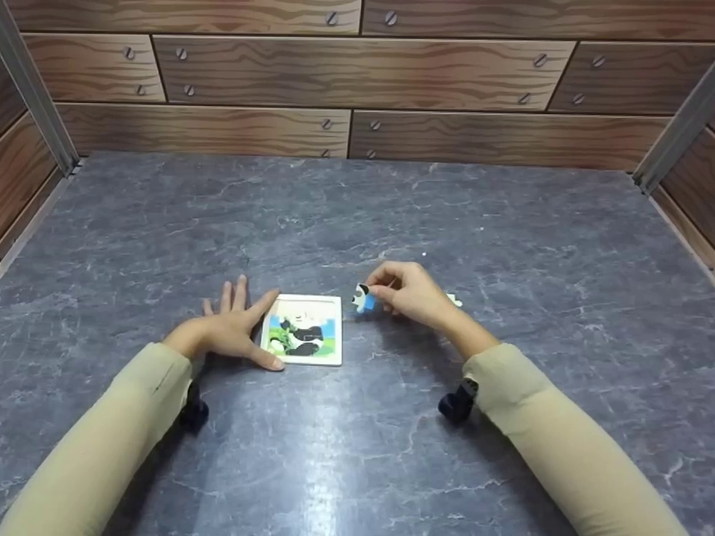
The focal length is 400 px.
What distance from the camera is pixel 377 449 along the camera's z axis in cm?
47.3

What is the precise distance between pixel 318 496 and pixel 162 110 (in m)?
0.71

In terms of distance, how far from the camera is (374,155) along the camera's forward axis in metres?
0.84

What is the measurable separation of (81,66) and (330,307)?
0.63 m

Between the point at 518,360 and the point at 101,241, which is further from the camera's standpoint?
the point at 101,241

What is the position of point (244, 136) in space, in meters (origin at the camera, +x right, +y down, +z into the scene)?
(-0.231, -0.270, 0.800)

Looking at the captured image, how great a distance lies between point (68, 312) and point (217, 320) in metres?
0.26

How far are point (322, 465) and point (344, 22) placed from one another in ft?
2.12

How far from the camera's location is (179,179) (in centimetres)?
74.8

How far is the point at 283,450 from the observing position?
45.8cm

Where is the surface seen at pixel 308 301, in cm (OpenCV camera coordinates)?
(-7.3, 5.0, 59.0)

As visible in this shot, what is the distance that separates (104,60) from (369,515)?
809 mm

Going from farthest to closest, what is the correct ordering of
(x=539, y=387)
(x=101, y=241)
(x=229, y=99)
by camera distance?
(x=229, y=99) → (x=101, y=241) → (x=539, y=387)

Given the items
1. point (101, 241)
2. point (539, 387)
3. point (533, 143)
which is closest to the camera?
point (539, 387)

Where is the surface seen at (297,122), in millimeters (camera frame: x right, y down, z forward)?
(-119, -286, 780)

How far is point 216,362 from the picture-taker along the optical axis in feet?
1.71

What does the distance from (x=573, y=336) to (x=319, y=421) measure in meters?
0.37

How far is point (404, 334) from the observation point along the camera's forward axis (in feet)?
1.89

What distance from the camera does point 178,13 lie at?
61.3cm

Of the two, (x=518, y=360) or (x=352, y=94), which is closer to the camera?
(x=518, y=360)

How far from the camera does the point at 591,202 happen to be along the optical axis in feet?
2.65

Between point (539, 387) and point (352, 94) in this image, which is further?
point (352, 94)

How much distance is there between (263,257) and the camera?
641 mm
